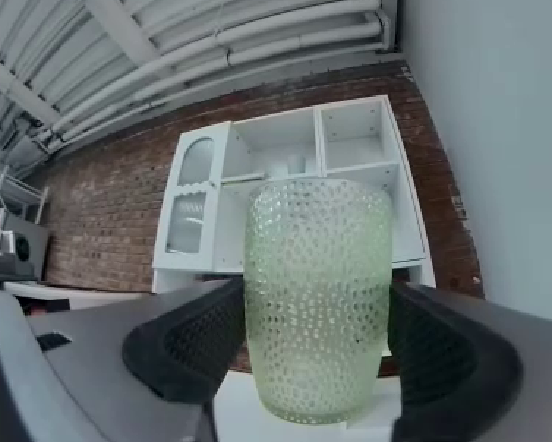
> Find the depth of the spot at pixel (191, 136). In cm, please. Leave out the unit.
100.7
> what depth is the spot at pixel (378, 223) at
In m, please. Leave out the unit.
0.082
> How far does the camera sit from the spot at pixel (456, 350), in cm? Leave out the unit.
4.8
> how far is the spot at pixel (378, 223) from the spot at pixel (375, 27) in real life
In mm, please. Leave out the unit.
1420
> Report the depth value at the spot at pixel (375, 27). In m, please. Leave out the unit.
0.854
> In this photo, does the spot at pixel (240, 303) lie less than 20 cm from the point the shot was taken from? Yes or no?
Yes
